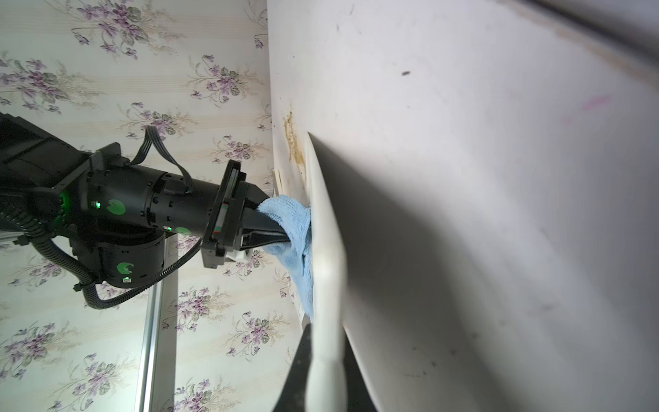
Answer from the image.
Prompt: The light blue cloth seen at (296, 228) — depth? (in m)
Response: I'd estimate 0.219 meters.

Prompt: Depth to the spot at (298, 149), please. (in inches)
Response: It's 13.1 inches away.

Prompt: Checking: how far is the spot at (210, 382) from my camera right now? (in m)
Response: 0.603 meters or so.

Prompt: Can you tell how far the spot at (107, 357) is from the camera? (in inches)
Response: Roughly 23.6 inches.

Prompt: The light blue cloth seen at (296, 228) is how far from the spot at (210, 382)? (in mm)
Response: Around 628 millimeters, point to point.

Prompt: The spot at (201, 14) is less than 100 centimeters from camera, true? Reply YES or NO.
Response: YES

